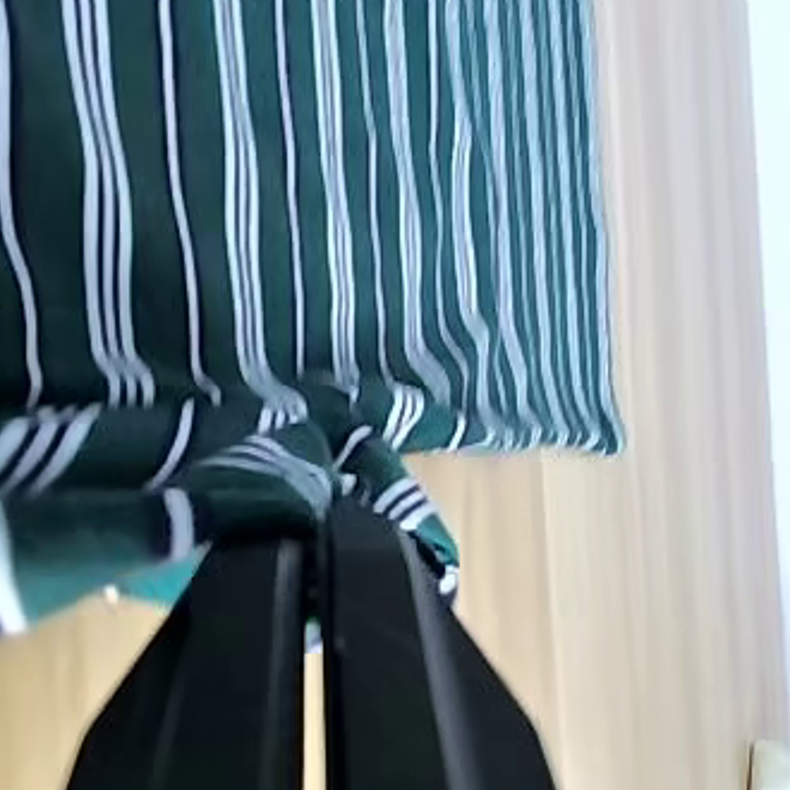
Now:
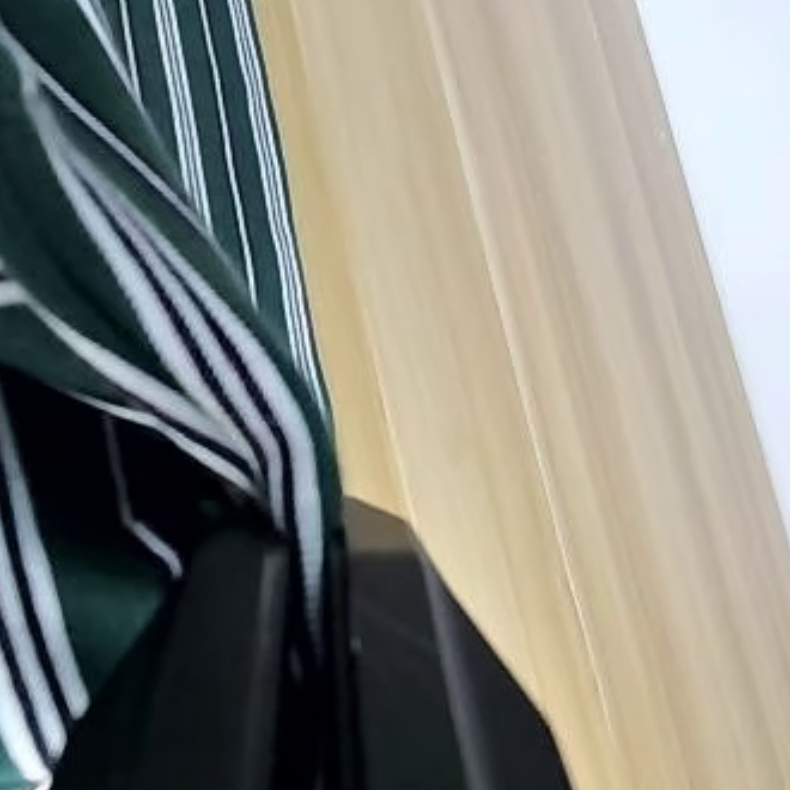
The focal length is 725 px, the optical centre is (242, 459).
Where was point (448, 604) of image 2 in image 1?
on the gripper
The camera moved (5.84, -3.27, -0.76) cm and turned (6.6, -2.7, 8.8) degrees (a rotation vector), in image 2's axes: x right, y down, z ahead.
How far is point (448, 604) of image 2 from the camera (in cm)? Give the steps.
Same point in image 1: it moves with the camera, so can't triangulate
Depth by eye ≈ 7.0 cm
